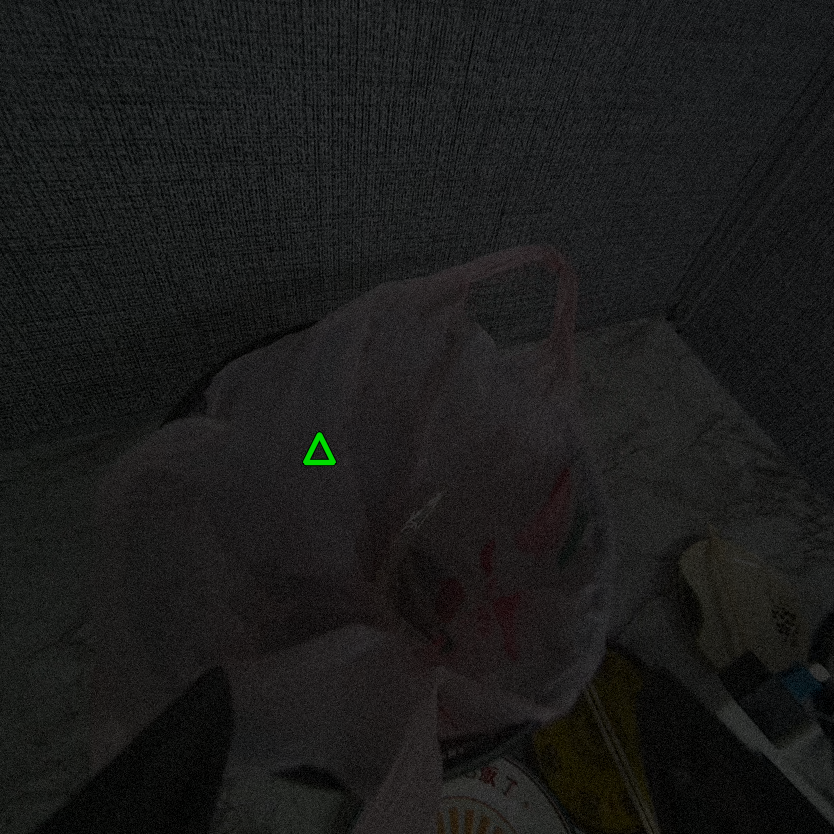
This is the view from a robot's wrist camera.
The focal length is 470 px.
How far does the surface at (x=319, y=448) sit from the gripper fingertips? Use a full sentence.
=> The straight-line distance between the gripper tips and the surface at (x=319, y=448) is 21.4 cm.
